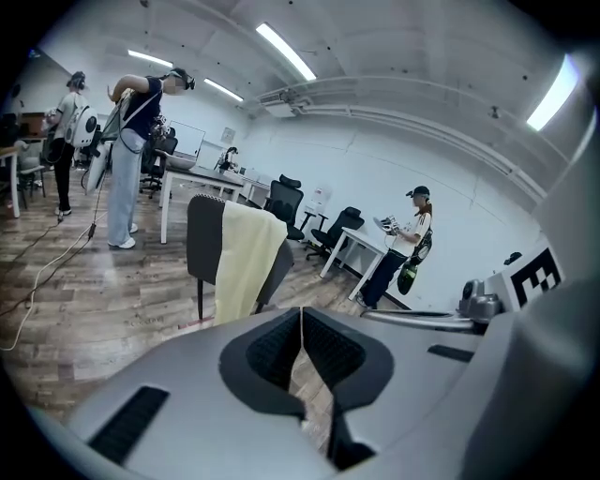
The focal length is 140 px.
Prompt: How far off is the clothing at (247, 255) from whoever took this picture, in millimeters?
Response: 382 millimeters or so.

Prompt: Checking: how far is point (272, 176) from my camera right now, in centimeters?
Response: The camera is 361.6 centimeters from point (272, 176).

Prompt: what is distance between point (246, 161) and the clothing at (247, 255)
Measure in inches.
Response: roughly 201.5 inches

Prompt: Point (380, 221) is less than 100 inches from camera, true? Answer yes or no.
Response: yes

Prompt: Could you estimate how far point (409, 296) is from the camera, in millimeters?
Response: Maybe 1887 millimeters.

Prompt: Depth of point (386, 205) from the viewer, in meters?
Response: It's 2.116 meters away.

